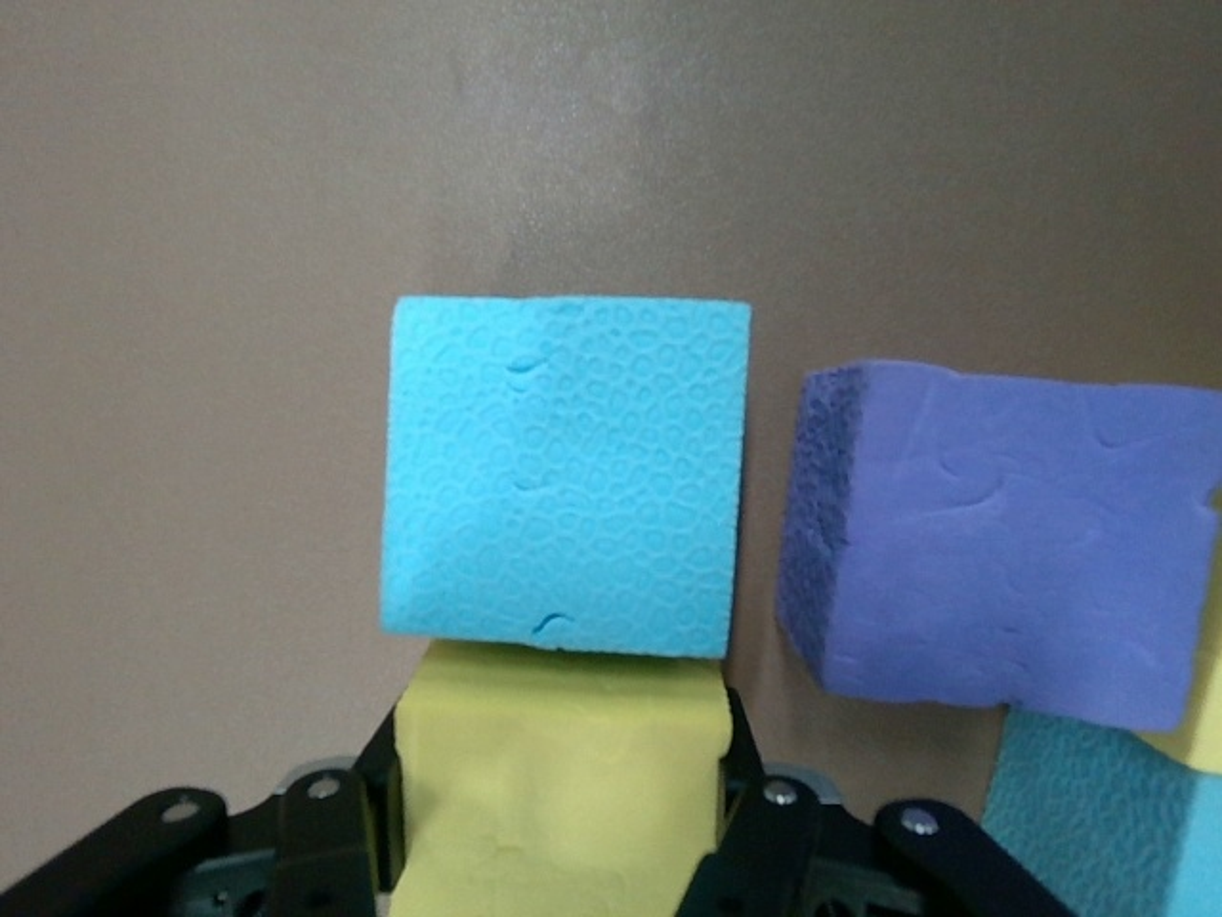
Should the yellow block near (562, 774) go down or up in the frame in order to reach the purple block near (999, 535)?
Up
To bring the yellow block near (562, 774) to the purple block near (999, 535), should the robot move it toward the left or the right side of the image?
Right
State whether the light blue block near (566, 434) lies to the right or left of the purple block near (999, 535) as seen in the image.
Left
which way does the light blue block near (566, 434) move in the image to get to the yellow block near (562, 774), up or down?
Down
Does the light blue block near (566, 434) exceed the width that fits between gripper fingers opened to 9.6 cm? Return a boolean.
False
